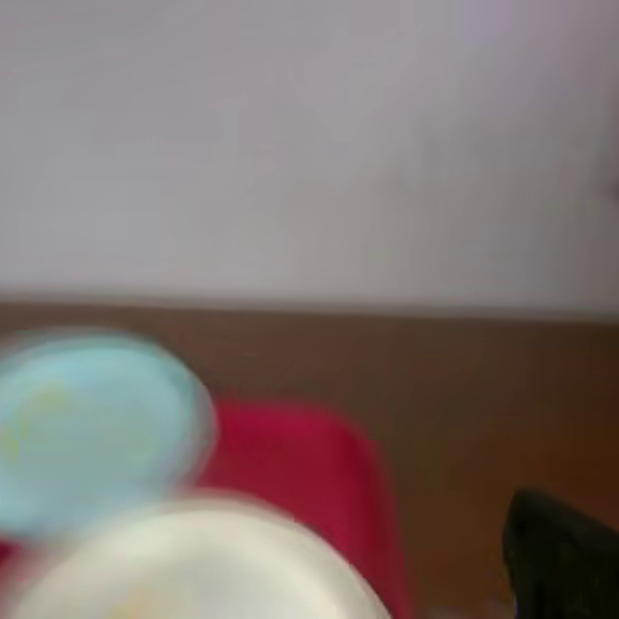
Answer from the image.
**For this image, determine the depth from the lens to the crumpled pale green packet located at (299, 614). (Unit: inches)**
can't see any crumpled pale green packet

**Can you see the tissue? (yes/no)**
no

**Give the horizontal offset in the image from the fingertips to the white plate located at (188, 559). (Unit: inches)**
1.0 in to the left

